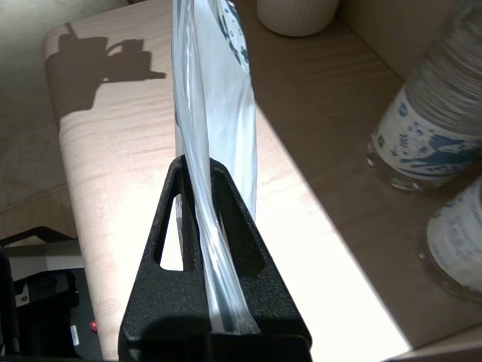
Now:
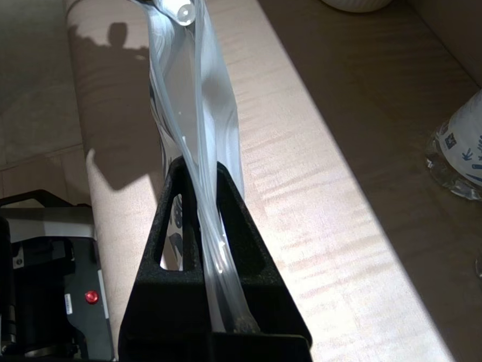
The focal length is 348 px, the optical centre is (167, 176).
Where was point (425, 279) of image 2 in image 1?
[374, 265]
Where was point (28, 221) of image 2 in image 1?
[31, 257]
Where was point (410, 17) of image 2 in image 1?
[348, 35]
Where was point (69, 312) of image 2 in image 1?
[76, 343]
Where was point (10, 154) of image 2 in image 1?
[11, 195]
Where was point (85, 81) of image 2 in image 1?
[64, 121]
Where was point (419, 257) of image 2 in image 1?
[367, 246]
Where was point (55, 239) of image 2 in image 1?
[58, 272]
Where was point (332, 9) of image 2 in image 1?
[278, 36]
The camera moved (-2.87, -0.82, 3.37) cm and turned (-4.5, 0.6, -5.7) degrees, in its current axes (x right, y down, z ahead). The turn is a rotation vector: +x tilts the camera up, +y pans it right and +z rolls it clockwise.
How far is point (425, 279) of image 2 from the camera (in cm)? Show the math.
Same point in image 1: (374, 265)
Lens distortion: small
With the camera's turn undone = (374, 265) rotated by (4.5, -0.6, 5.7) degrees = (357, 255)
Shift in x = 357 − 425 = -68 px
Pixels from centre = 357 − 167 = 190 px
Depth = (focal length × move right − pixels from centre × move ahead) ÷ shift = (348 × (-2.87) − 190 × 3.37) ÷ (-68) = (-998.76 − 640.3) ÷ (-68) = -1639.06 ÷ (-68) = 24.1 cm
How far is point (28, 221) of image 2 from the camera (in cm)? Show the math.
Same point in image 1: (31, 257)
Lens distortion: small
With the camera's turn undone = (31, 257) rotated by (4.5, -0.6, 5.7) degrees = (23, 215)
Shift in y = 215 − 221 = -6 px, too small to triangulate
Estimated depth ≈ 81.3 cm
